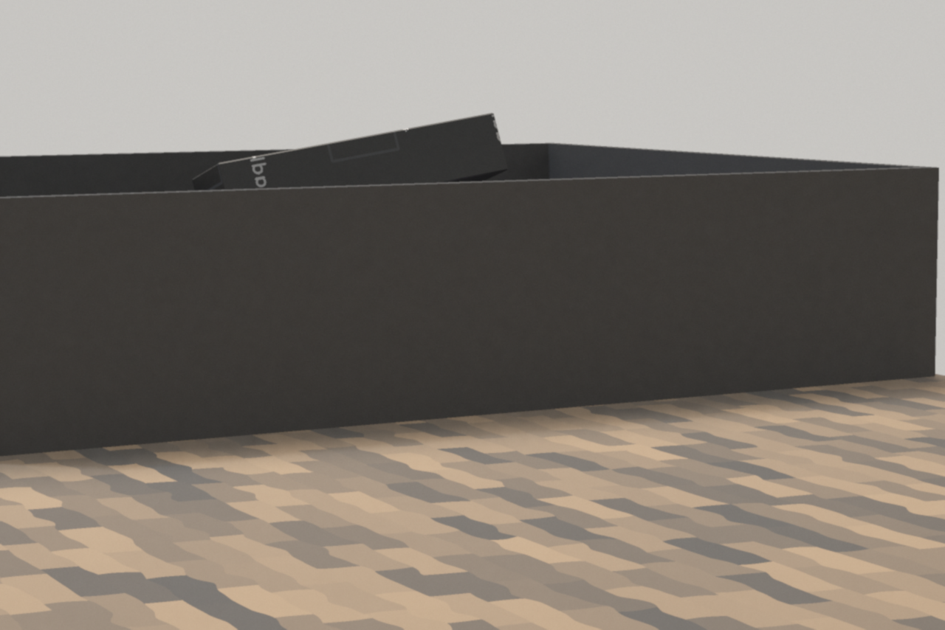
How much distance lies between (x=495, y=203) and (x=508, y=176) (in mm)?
468

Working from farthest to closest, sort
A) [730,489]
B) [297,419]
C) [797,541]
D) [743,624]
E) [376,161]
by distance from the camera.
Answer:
[376,161], [297,419], [730,489], [797,541], [743,624]

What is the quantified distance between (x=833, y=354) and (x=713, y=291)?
0.093 meters

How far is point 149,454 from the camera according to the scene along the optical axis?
126.9 centimetres

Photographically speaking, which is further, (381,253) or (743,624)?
(381,253)

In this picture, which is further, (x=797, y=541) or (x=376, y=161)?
(x=376, y=161)

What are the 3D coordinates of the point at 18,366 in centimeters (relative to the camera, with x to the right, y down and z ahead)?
(-21.1, 2.4, 126.4)

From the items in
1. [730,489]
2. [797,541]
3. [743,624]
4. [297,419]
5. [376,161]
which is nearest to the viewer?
[743,624]

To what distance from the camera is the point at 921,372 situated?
155.6cm

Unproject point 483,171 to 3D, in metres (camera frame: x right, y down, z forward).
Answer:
(0.007, -0.088, 1.673)

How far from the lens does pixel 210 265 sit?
131.2 centimetres

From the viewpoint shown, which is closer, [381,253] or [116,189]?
[381,253]

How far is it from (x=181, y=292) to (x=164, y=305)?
11 mm

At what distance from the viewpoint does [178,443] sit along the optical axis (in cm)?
130.3

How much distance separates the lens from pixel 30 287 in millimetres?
1264

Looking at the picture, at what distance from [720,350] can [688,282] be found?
44 mm

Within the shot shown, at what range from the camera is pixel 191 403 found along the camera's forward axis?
1.313 meters

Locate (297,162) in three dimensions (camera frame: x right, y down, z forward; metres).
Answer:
(-0.104, -0.091, 1.619)

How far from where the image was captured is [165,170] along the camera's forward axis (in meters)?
1.725

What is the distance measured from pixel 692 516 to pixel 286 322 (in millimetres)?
302

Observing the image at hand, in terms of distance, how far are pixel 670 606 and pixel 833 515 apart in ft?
0.641

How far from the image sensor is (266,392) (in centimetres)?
133.4

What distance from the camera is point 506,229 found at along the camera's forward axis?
139.9cm
